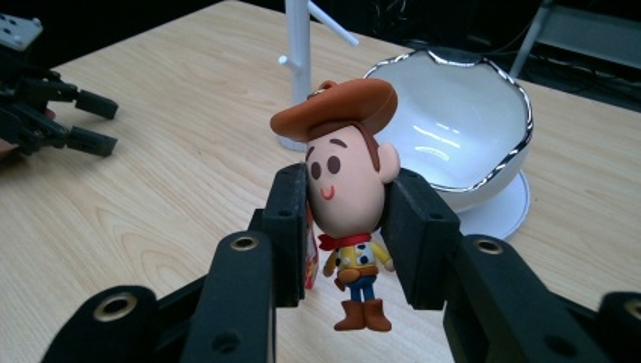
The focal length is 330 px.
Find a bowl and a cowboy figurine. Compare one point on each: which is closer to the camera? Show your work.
Bowl: pixel (457, 132), depth ≈ 29.4 cm
Cowboy figurine: pixel (337, 121), depth ≈ 10.0 cm
Compare the depths: 10.0 < 29.4
Closer: cowboy figurine
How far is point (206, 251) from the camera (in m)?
0.268
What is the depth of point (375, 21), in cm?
162.7
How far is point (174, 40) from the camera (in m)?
0.545
